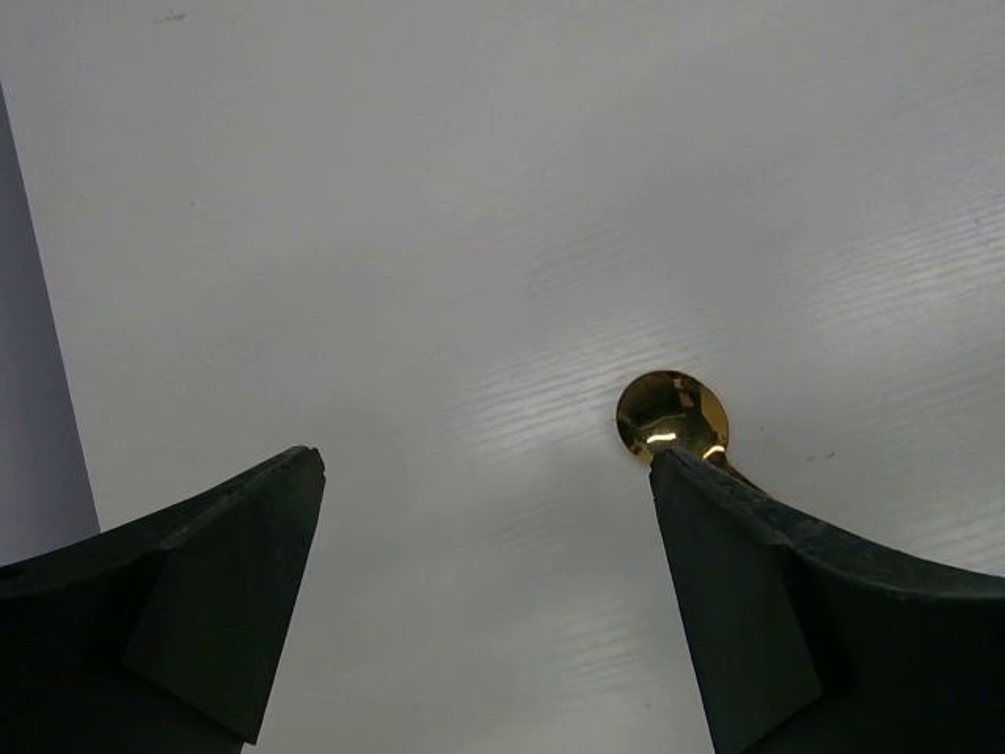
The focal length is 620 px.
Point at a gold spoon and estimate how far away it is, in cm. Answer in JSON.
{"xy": [672, 417], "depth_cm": 23.2}
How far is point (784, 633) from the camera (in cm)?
7.9
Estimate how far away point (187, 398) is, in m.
0.32
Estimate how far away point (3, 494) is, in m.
0.33
